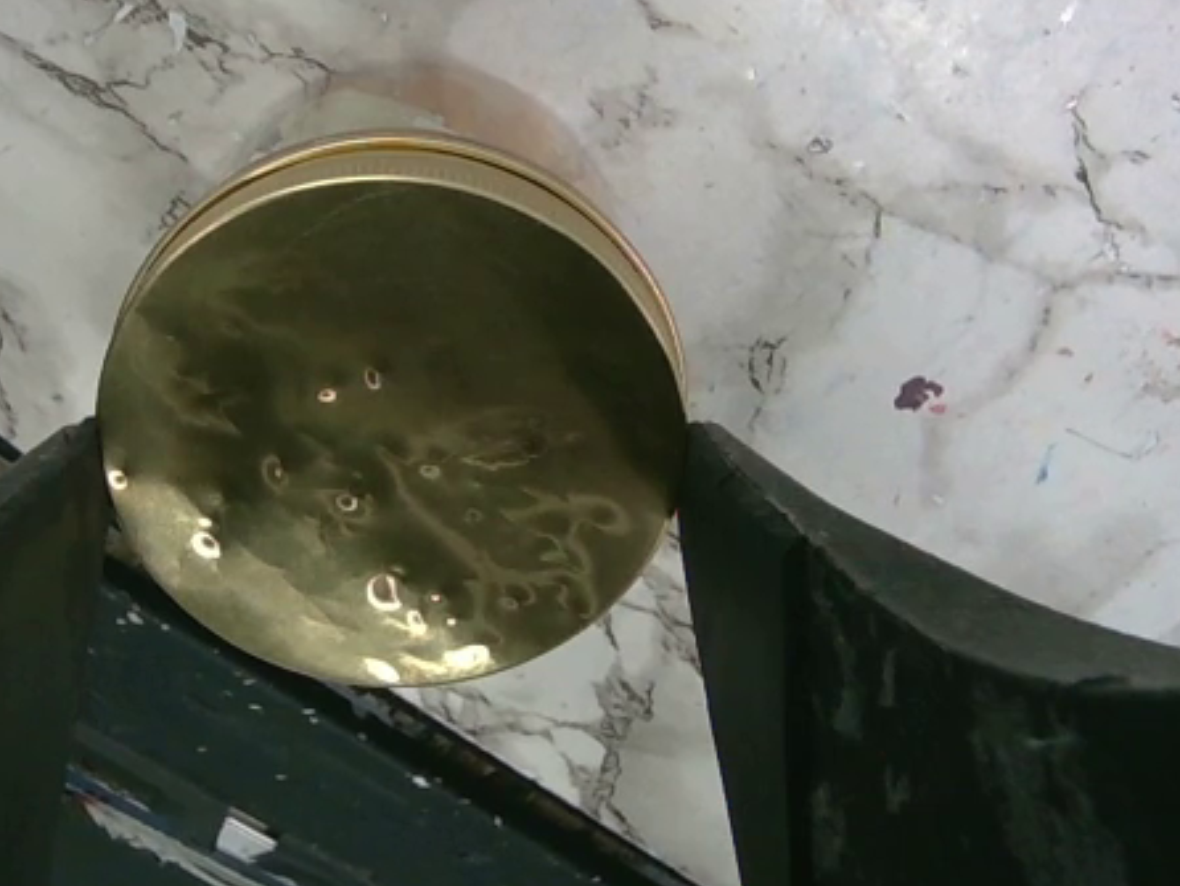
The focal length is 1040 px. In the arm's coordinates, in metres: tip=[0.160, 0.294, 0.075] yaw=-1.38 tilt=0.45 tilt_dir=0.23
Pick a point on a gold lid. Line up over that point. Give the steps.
Gold lid: pixel (392, 411)
Where the gripper would land: (409, 450)
Error right in the picture ≈ -0.001 m
Error up in the picture ≈ 0.009 m
Picture right, in the arm's axes = (cos(yaw), sin(yaw)) = (cos(-1.38), sin(-1.38)) = (0.190, -0.982)
Picture up, in the arm's axes = (-sin(yaw), cos(yaw)) = (0.982, 0.190)
Move = error right · picture right + error up · picture up = -0.001 · (0.190, -0.982) + 0.009 · (0.982, 0.190) = (0.009, 0.003) m
New position = tip + move = (0.160, 0.294) + (0.009, 0.003) = (0.169, 0.297) m
Distance to move = √(0.009² + 0.003²) = 0.009 m
Lined up before moving (within 0.02 m)? 0.009 < 0.02, so yes
